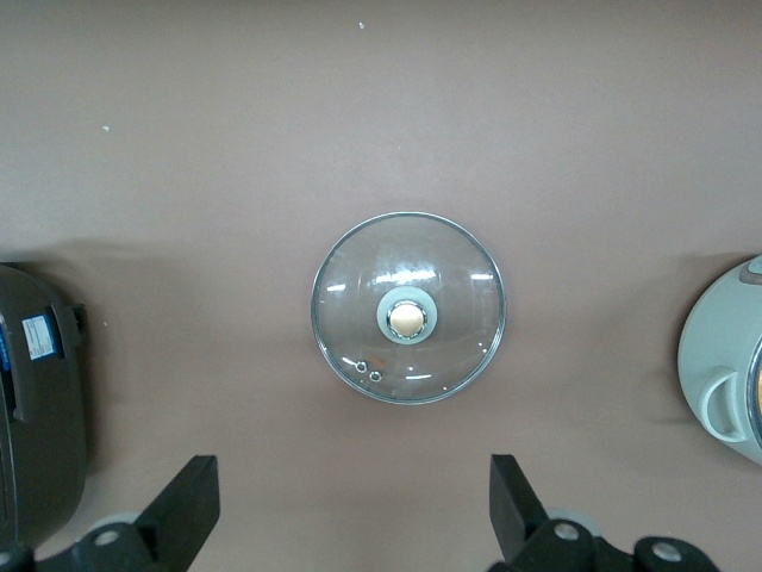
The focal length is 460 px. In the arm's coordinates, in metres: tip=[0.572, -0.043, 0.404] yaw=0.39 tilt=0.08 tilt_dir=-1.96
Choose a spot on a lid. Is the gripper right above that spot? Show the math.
Lid: at (408, 297)
Spot straight below the gripper: (395, 293)
Error right in the picture ≈ 0.016 m
Error up in the picture ≈ -0.005 m
Picture right, in the arm's axes = (cos(yaw), sin(yaw)) = (cos(0.39), sin(0.39)) = (0.925, 0.380)
Picture up, in the arm's axes = (-sin(yaw), cos(yaw)) = (-0.380, 0.925)
Move = error right × picture right + error up × picture up = 0.016 × (0.925, 0.380) + (-0.005) × (-0.380, 0.925) = (0.017, 0.001) m
Goal = tip + move = (0.572, -0.043) + (0.017, 0.001) = (0.589, -0.042) m
Length of the move = √(0.017² + 0.001²) = 0.017 m
Lined up (within 0.02 m)? 0.017 < 0.02, so yes
